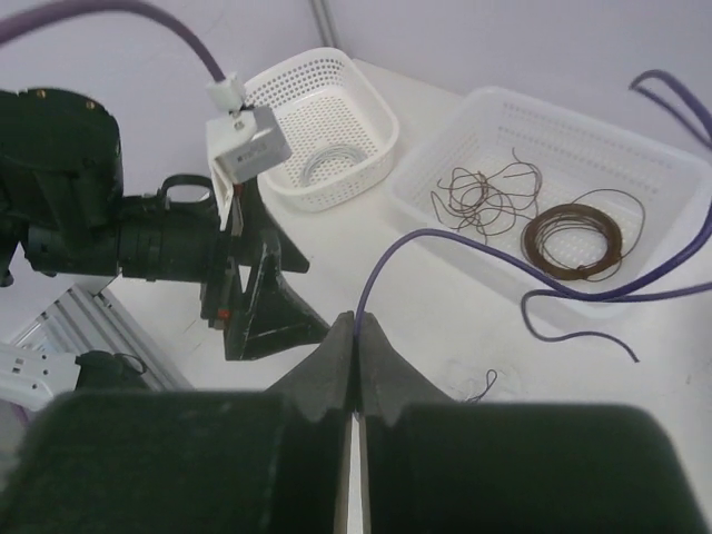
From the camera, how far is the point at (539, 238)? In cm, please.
It's 62.6 cm away.

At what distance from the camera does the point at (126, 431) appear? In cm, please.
It's about 3.2 cm away.

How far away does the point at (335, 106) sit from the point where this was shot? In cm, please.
The camera is 88.9 cm from the point at (335, 106).

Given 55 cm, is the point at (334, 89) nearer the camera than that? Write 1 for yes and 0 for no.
0

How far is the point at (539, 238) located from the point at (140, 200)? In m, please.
roughly 0.531 m

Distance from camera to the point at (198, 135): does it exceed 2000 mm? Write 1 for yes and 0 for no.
0

